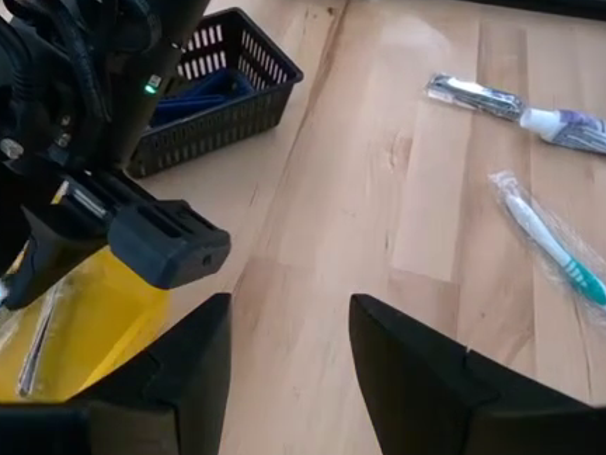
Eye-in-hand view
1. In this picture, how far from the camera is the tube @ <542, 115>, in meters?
roughly 0.385m
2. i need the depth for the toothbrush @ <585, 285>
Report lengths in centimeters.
roughly 31.0cm
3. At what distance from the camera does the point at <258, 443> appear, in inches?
roughly 9.5in
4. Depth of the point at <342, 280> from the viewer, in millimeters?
roughly 304mm
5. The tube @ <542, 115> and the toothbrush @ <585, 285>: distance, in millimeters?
roughly 147mm
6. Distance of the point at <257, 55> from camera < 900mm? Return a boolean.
true
